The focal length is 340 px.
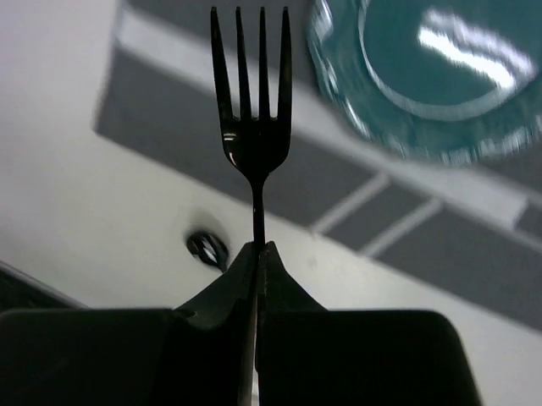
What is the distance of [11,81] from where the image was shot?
0.349 m

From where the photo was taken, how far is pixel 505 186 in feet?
0.859

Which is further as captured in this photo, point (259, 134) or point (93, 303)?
point (93, 303)

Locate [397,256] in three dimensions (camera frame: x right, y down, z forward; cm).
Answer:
(11.1, 4.6, 29.8)

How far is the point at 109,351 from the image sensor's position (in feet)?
0.102

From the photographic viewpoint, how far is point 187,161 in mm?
323

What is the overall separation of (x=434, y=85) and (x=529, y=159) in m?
0.092

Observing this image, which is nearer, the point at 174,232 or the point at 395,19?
the point at 395,19

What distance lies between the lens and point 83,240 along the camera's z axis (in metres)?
0.380

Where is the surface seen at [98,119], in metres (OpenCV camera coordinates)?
(-0.176, -0.087, 0.335)

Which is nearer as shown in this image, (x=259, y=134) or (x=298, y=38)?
(x=259, y=134)

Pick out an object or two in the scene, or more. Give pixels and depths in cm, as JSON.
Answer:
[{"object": "black fork", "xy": [251, 127], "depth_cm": 12.3}]

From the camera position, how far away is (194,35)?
0.290m

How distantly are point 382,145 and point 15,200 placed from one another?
16.16 inches

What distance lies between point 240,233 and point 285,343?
30.0 cm

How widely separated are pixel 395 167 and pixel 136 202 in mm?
256

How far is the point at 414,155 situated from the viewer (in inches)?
10.65

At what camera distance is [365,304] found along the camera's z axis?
0.318 m
